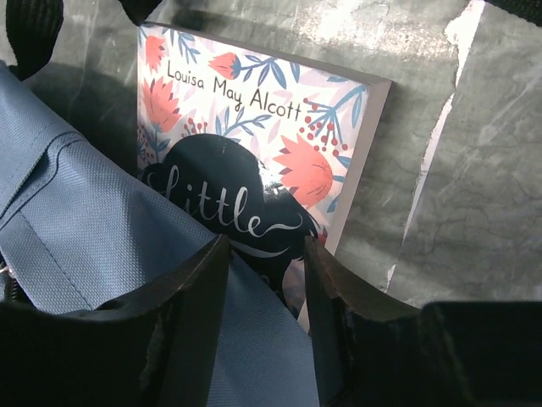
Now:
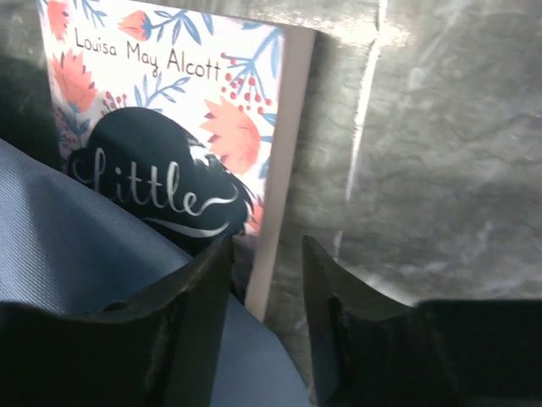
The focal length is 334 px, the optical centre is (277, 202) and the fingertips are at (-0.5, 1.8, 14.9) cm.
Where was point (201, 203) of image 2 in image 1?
[265, 227]
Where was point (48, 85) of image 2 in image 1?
[136, 105]
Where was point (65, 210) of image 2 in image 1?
[152, 222]
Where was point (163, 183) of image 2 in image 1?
[230, 204]
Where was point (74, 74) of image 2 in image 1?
[161, 99]
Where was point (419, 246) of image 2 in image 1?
[472, 290]
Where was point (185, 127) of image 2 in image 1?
[259, 158]
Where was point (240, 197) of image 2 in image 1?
[304, 225]
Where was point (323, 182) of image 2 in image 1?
[381, 219]
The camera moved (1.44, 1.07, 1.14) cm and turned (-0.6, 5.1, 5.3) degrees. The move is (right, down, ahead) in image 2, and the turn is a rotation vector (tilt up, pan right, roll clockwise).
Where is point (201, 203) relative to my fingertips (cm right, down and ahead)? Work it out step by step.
In image 1: (265, 227)
Lens distortion: small
Corrected for the turn = (265, 227) rotated by (0.6, -5.1, -5.3) degrees = (237, 226)
Shift in x = 237 - 201 = 36 px
Pixels from centre = 237 - 277 = -40 px
Depth = (focal length * move right - pixels from centre * move ahead) / shift = (334 * 1.44 - (-40) * 1.14) / 36 = (480.96 - (-45.6)) / 36 = 526.56 / 36 = 14.6 cm
Right of the camera = (x - centre x) * depth / focal length = (201 - 277) * 14.6 / 334 = -3.3 cm
Down from the camera = (y - centre y) * depth / focal length = (203 - 202) * 14.6 / 334 = 0.0 cm
From the fingertips = (right, down, depth) - fingertips = (-3.3, 0.0, 14.6) - (-0.5, 1.8, 14.9) = (-2.8, -1.8, -0.3) cm
Between the fingers? maybe
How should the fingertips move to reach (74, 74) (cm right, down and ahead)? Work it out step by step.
In image 1: (161, 99)
Lens distortion: small
Corrected for the turn = (161, 99) rotated by (0.6, -5.1, -5.3) degrees = (116, 104)
Shift in x = 116 - 74 = 42 px
Pixels from centre = 116 - 277 = -161 px
Depth = (focal length * move right - pixels from centre * move ahead) / shift = (334 * 1.44 - (-161) * 1.14) / 42 = (480.96 - (-183.54)) / 42 = 664.5 / 42 = 15.8 cm
Right of the camera ~ -9.8 cm
Down from the camera ~ -6.1 cm
From the fingertips = (right, down, depth) - fingertips = (-9.8, -6.1, 15.8) - (-0.5, 1.8, 14.9) = (-9.3, -7.9, 0.9) cm
Between the fingers? no
